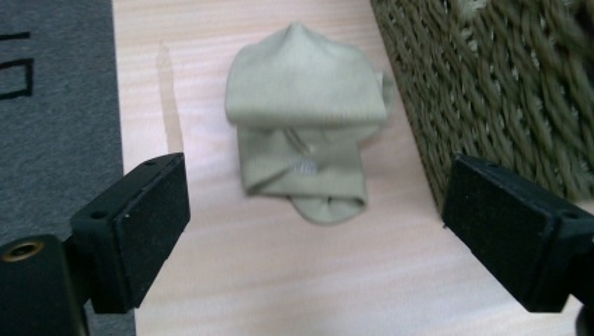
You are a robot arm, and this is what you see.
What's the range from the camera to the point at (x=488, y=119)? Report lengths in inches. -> Its depth is about 5.5 in.
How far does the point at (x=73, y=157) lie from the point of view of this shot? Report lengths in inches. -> It's 31.4 in away.
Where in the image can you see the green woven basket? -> (x=505, y=77)
